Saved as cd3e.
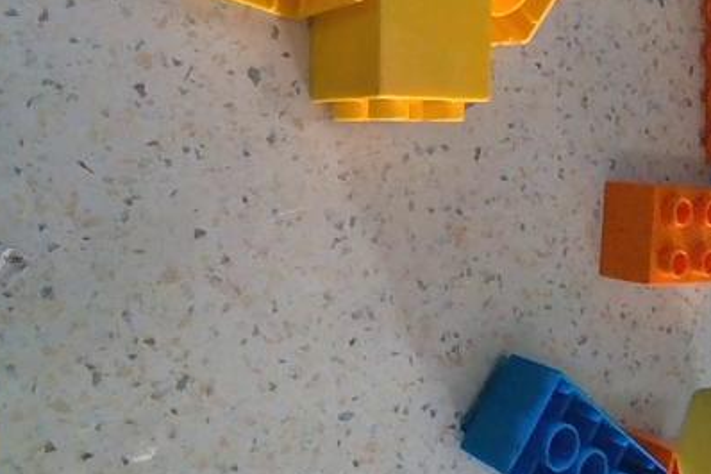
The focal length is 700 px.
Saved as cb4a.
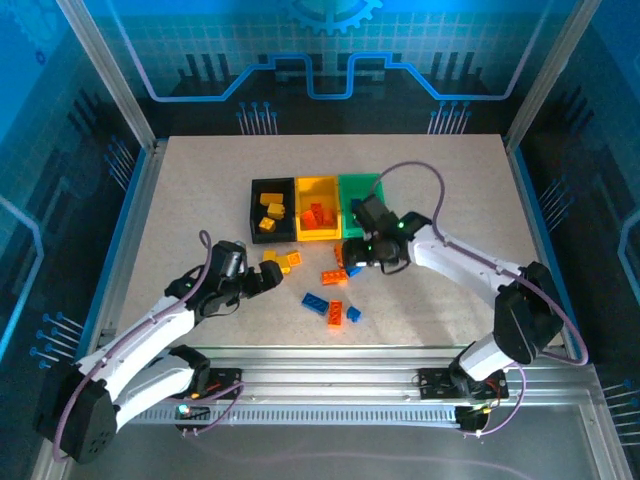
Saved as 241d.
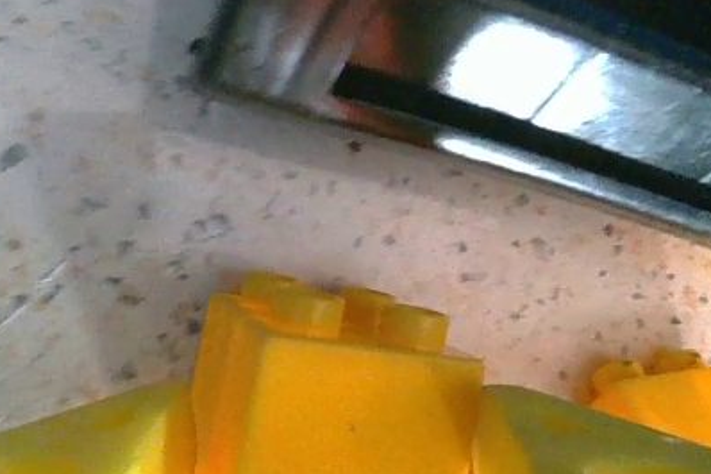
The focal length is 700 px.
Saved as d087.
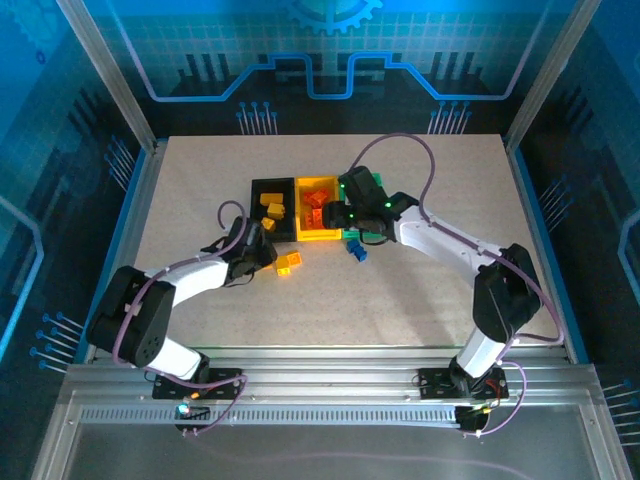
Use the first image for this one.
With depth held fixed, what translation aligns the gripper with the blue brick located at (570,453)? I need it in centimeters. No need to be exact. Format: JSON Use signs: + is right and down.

{"right_cm": 7, "down_cm": 9}

